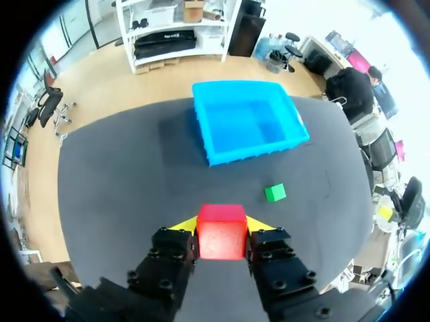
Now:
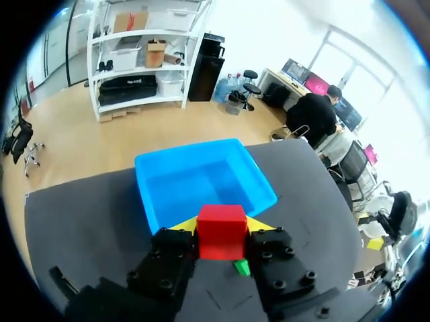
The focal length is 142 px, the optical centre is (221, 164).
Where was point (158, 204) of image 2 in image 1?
[208, 126]
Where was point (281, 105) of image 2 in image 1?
[321, 73]
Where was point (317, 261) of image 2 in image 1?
[332, 218]
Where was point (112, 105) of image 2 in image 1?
[149, 58]
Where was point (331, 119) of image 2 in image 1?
[369, 99]
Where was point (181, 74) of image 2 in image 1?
[220, 29]
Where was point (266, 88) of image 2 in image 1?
[308, 53]
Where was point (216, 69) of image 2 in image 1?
[257, 28]
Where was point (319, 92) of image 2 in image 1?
[360, 69]
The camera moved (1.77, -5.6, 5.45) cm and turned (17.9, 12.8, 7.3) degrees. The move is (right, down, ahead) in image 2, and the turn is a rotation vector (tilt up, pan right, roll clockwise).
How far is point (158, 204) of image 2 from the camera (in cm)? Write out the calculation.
In image 1: (208, 126)
Lens distortion: too large to triangulate
Estimated depth: about 24.1 cm
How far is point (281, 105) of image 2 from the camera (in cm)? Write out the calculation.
In image 1: (321, 73)
Lens distortion: too large to triangulate
Estimated depth: about 258.5 cm
